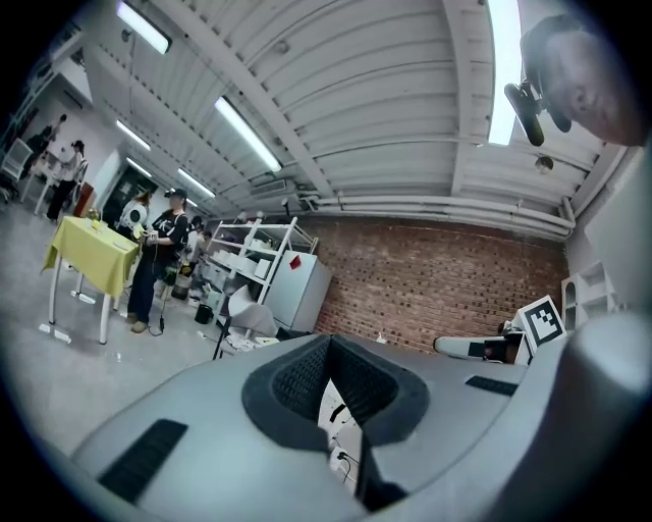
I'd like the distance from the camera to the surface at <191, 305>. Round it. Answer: 2.3 metres.
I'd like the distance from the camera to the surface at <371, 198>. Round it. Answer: 2.0 metres.
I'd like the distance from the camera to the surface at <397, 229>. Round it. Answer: 2.1 metres.
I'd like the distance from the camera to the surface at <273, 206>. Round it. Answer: 3.3 metres.
